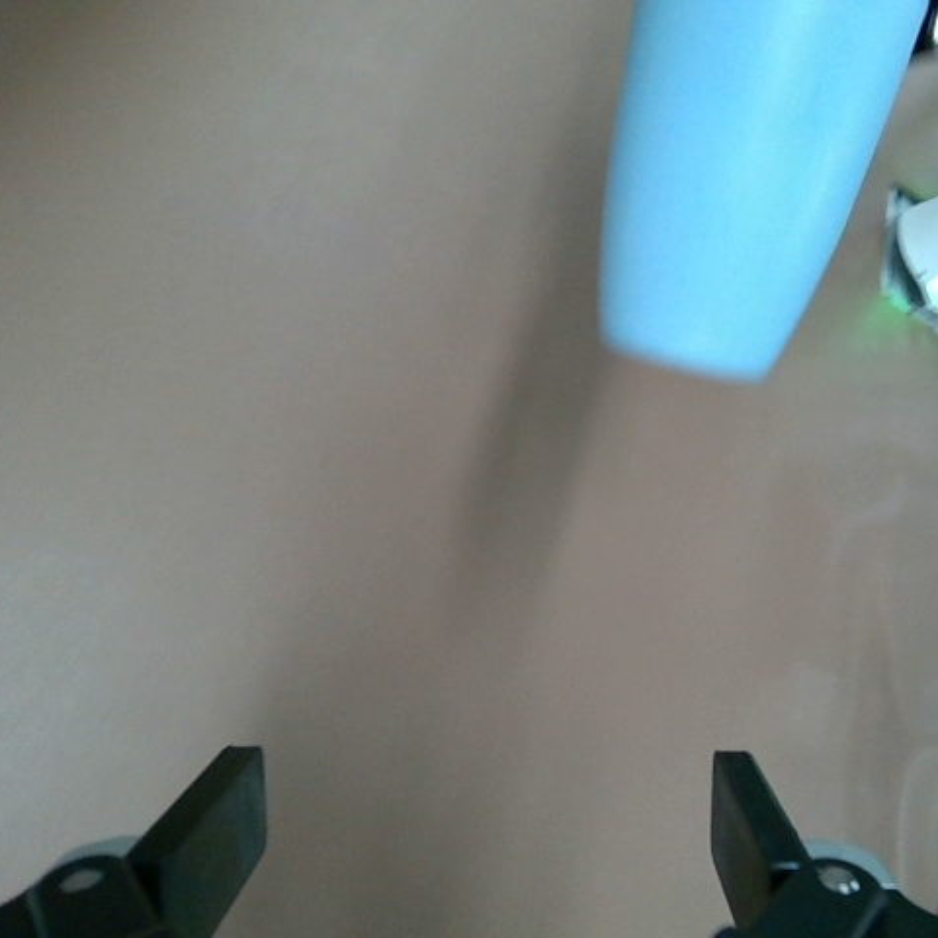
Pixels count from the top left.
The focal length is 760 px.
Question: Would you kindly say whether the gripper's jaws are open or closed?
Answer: They are open.

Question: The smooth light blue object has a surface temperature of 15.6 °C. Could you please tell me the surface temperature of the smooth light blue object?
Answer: 15.6 °C

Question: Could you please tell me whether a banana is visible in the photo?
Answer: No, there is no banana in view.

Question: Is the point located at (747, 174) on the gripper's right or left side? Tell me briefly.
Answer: My answer: right.

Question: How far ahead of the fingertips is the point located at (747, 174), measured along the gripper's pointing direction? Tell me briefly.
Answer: Roughly 13 millimeters.

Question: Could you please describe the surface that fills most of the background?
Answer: It is a plain, smooth, beige-brown surface with soft shadows on it.

